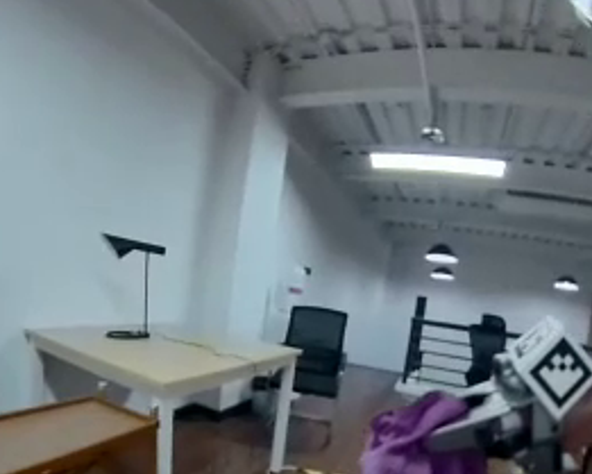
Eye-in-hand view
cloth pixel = (416, 447)
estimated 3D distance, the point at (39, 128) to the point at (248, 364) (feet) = 4
